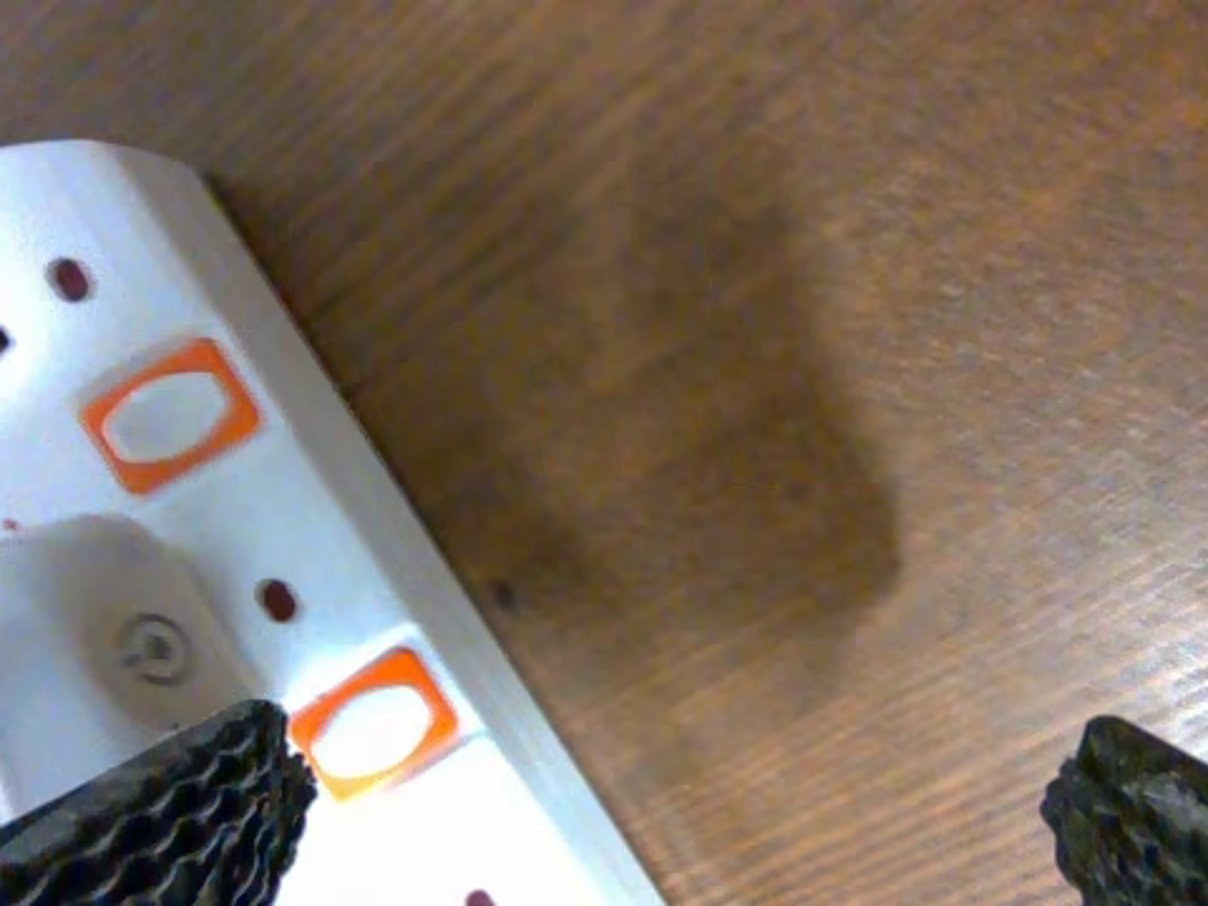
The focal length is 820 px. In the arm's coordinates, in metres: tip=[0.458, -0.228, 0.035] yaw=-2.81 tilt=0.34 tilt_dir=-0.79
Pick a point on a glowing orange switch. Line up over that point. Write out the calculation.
Glowing orange switch: at (378, 726)
Going straight down, the gripper lands at: (726, 630)
Offset right in the image ~ -0.048 m
Offset up in the image ~ -0.009 m
Image right, in the arm's axes = (cos(yaw), sin(yaw)) = (cos(-2.81), sin(-2.81)) = (-0.946, -0.326)
Image up, in the arm's axes = (-sin(yaw), cos(yaw)) = (0.326, -0.946)
Move = offset right * image right + offset up * image up = -0.048 * (-0.946, -0.326) + (-0.009) * (0.326, -0.946) = (0.042, 0.024) m
Goal = tip + move = (0.458, -0.228) + (0.042, 0.024) = (0.500, -0.204) m
Length of the move = sqrt(0.042**2 + 0.024**2) = 0.048 m
Lined up already (within 0.02 m)? 0.048 >= 0.02, so no
